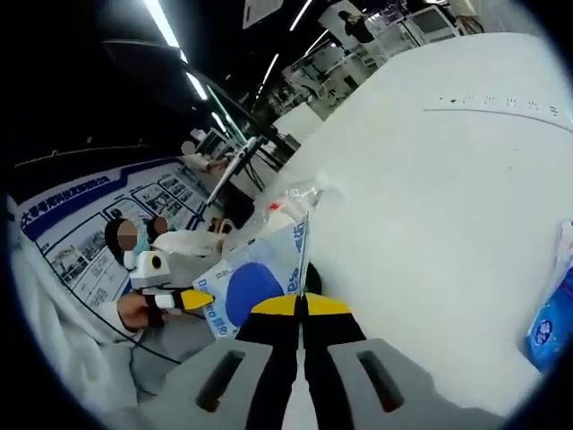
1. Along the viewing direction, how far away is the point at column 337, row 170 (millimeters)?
353
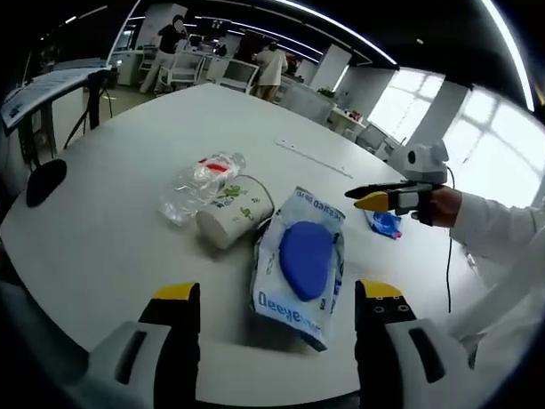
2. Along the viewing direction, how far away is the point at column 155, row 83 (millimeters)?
2396
